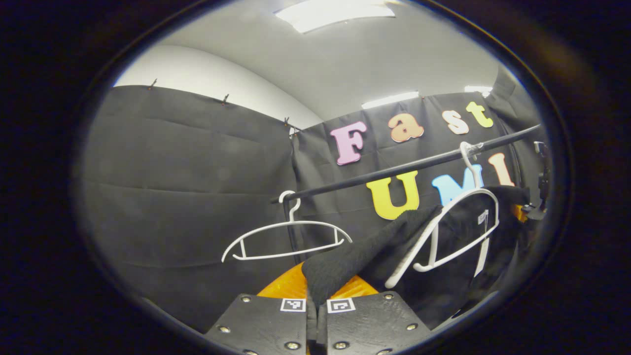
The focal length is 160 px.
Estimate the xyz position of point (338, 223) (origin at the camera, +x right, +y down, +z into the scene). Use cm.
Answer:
(15.8, 32.5, 100.0)

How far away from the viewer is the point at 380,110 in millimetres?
1087

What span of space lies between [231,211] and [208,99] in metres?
0.967

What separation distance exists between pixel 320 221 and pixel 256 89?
1781 mm

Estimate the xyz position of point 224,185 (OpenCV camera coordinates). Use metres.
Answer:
(-0.495, 0.033, 0.763)

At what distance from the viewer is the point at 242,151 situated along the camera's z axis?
96.2 cm

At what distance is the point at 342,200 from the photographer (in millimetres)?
1043

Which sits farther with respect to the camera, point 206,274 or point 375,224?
point 375,224

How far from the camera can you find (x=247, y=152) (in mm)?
994

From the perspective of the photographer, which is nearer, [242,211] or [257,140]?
[242,211]

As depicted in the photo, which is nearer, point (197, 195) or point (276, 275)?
point (197, 195)

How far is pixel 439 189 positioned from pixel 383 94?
7.369 ft

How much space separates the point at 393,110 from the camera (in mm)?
1021

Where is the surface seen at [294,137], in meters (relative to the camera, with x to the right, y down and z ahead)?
(-0.198, -0.465, 1.461)

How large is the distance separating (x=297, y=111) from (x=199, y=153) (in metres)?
1.743

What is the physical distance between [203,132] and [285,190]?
28.98 inches

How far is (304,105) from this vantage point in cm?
244.7

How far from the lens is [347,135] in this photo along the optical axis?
1.188 meters

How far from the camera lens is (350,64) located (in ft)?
5.236

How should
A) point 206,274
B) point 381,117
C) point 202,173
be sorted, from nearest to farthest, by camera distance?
point 206,274 < point 202,173 < point 381,117

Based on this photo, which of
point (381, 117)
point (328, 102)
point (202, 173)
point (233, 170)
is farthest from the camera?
point (328, 102)

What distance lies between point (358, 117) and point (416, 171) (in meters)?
0.695

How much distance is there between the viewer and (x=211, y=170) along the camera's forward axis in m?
0.732
